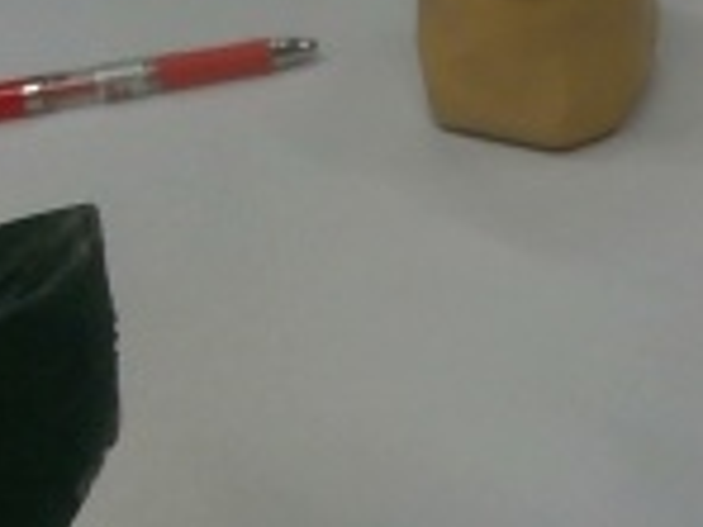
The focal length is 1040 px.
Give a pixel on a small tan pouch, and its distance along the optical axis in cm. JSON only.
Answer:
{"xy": [534, 16], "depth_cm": 27.5}

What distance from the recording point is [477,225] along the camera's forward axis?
0.289m

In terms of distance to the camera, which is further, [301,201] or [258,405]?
[301,201]

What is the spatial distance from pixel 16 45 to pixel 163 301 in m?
0.164

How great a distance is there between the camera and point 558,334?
0.256 metres

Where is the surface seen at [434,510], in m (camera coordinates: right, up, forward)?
(0.019, -0.053, 0.225)

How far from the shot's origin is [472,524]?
0.221 metres

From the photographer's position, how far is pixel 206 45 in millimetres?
381

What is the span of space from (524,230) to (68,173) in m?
0.143

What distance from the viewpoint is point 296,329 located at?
0.887ft

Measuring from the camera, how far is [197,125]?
13.54 inches

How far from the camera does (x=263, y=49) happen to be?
0.357 metres

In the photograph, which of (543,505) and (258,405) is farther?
(258,405)

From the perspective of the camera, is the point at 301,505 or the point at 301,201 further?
the point at 301,201

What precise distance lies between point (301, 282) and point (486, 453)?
0.249ft

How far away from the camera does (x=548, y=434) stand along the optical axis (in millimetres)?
235

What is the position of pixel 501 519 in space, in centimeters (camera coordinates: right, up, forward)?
(3.2, -5.4, 22.0)

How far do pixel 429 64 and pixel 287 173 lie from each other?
0.054 m
